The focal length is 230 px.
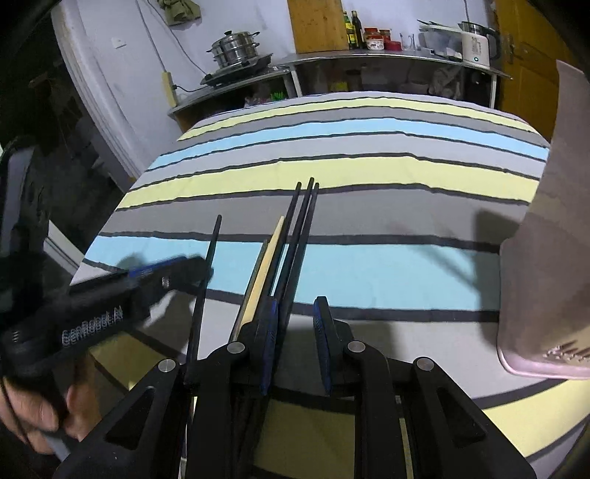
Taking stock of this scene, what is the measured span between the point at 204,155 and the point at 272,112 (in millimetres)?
152

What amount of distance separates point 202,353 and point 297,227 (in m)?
0.112

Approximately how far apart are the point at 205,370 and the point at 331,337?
49 mm

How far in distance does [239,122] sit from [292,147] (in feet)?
0.620

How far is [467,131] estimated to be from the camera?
20.3cm

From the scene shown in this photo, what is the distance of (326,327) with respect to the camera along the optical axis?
9.0 cm

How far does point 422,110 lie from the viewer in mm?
257

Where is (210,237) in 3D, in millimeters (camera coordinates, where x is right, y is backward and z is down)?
(-73, -188, -8)

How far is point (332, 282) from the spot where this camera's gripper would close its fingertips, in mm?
28

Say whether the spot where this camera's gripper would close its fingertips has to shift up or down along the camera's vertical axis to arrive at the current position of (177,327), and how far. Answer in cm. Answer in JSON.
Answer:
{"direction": "down", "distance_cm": 2.2}

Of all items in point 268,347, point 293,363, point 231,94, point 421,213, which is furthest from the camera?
point 231,94

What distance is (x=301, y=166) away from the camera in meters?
0.216

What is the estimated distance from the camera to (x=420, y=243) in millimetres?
133

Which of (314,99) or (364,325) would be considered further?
(314,99)

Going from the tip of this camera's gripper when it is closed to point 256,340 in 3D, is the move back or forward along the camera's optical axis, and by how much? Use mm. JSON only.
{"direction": "back", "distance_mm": 44}

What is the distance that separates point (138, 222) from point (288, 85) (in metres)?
0.966

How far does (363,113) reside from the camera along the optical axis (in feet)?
0.890

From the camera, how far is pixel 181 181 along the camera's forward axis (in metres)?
0.273

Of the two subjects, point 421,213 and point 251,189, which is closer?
point 421,213

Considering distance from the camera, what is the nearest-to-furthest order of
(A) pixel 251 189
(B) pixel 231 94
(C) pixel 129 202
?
(A) pixel 251 189
(C) pixel 129 202
(B) pixel 231 94

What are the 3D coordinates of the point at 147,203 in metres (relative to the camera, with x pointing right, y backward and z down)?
(-0.205, -0.267, -0.061)

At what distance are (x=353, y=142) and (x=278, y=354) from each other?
0.219 meters

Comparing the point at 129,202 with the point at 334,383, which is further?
the point at 129,202

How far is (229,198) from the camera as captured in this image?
216mm

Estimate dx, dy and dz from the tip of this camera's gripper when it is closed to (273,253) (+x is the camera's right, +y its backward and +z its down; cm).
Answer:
(-1.5, -3.0, -3.2)

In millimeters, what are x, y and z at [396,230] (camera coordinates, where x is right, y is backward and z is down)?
(70, -144, -11)

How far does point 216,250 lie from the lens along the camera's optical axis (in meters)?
0.177
